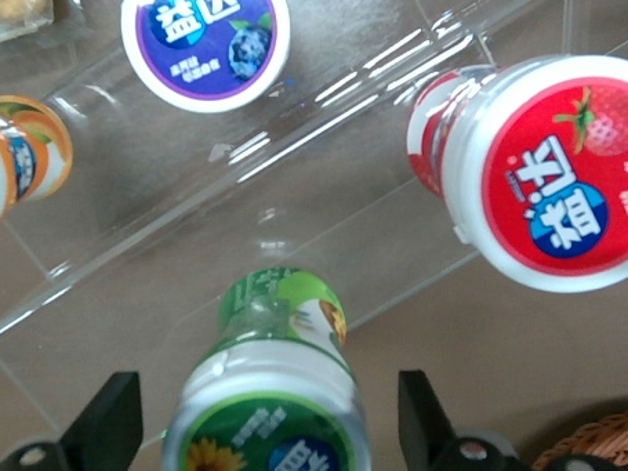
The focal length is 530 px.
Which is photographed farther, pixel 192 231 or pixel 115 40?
pixel 115 40

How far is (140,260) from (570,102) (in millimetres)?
168

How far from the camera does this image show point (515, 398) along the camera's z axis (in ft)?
1.321

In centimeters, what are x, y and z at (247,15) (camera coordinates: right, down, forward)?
(-2.1, -7.1, 16.6)

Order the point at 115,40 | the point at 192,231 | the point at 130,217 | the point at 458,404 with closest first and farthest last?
the point at 192,231
the point at 115,40
the point at 130,217
the point at 458,404

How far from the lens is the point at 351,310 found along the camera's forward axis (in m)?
0.223

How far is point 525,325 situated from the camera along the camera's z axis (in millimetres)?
386

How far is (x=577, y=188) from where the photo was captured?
4.72 inches

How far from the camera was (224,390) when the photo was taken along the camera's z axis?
0.440 ft

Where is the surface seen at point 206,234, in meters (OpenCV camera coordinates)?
(-0.043, -0.001, 0.214)

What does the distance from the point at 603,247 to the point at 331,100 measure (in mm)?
238

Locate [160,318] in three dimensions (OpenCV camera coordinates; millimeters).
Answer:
(-64, 34, 224)

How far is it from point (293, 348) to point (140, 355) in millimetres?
110

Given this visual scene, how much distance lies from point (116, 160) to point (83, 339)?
15.5 cm

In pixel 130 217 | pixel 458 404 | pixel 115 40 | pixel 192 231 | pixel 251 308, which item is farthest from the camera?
pixel 458 404

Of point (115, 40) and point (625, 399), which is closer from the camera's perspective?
point (115, 40)

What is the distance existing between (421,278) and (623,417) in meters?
0.277

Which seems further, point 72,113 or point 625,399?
point 625,399

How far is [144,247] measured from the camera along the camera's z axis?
0.216 m

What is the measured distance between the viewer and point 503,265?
12.6 centimetres

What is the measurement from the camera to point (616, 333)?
0.389m

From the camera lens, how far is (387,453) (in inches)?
16.31

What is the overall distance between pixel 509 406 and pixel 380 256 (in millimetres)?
252
